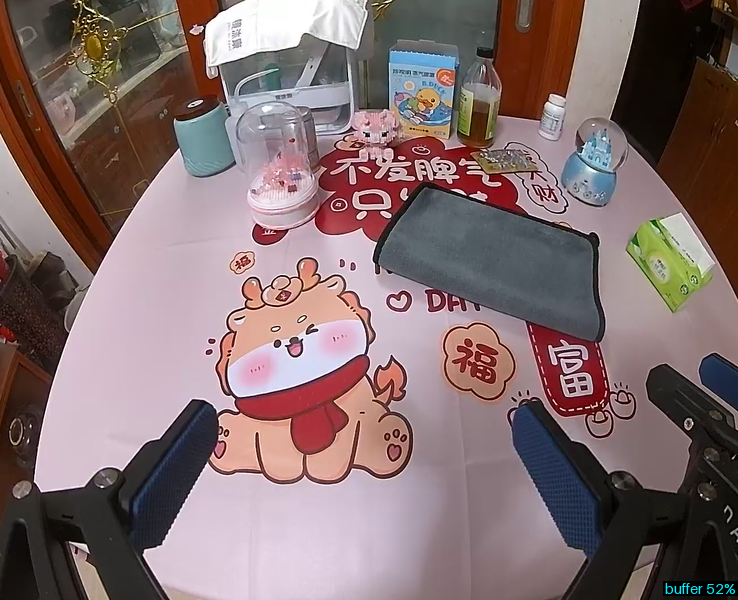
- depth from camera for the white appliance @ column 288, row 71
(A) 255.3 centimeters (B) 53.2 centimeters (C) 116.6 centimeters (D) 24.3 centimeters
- B
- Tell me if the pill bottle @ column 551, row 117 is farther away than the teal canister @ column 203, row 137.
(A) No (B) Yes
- B
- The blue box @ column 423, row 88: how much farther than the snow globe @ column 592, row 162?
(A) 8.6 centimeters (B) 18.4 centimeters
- A
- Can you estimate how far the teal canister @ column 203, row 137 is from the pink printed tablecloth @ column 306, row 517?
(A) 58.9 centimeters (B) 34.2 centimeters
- A
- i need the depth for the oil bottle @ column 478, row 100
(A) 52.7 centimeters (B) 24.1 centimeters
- A
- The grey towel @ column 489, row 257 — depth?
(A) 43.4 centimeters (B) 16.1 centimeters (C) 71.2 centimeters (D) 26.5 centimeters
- A
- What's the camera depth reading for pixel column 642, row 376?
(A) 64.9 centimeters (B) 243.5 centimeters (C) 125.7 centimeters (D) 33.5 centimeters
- D
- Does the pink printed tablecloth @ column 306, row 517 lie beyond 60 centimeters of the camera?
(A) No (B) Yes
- A
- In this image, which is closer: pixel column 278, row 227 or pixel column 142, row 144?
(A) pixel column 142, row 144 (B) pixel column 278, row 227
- B
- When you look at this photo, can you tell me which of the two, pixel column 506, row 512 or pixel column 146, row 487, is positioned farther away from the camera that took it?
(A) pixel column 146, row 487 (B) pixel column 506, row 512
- B
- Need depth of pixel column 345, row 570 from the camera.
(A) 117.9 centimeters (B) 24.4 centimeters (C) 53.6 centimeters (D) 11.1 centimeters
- B
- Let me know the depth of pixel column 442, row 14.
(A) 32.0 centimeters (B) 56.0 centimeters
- B
